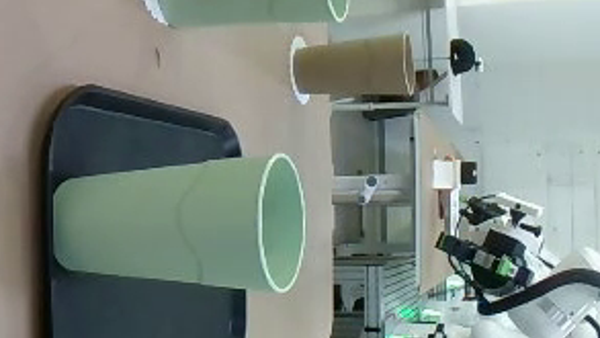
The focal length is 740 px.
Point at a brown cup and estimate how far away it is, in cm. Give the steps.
Location: (369, 66)
Edges: (293, 66), (412, 66)
Size in pixels = 412 - 293 = 119 px
Real size: about 16.4 cm
Depth = focal length * real size / size in pixels = 740 * 16.4 / 119 = 102.0 cm
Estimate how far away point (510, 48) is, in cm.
370.4
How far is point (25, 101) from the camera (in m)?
0.47
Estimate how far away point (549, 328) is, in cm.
98.7
